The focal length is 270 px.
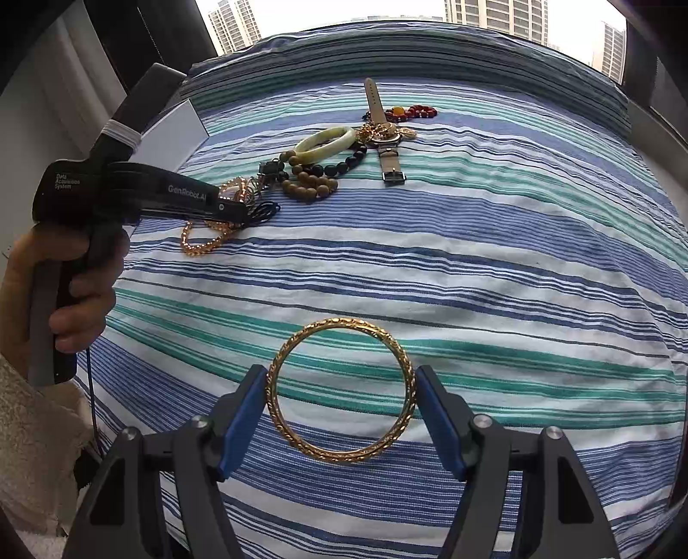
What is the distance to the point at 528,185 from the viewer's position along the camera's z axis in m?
0.198

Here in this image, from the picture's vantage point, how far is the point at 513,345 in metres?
0.138

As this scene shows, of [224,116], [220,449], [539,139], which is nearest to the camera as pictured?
[220,449]

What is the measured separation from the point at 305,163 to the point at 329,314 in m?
0.167

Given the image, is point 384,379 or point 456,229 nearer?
point 384,379

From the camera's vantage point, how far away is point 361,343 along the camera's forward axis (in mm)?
160

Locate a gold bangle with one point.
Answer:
(342, 389)

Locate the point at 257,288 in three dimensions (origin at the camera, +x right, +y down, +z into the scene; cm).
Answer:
(-6.4, -0.6, 19.5)

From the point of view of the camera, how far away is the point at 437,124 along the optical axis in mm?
271

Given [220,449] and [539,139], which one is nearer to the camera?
[220,449]

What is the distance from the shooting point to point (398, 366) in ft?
0.486

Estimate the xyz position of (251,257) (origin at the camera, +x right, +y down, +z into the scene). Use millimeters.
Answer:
(-75, -33, 212)

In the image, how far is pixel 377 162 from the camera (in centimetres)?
24.4

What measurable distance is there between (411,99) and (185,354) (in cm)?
45.0

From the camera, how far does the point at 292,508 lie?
0.116 meters

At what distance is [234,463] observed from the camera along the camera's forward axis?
2.59 inches

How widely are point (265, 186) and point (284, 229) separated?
69 mm

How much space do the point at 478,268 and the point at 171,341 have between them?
250mm
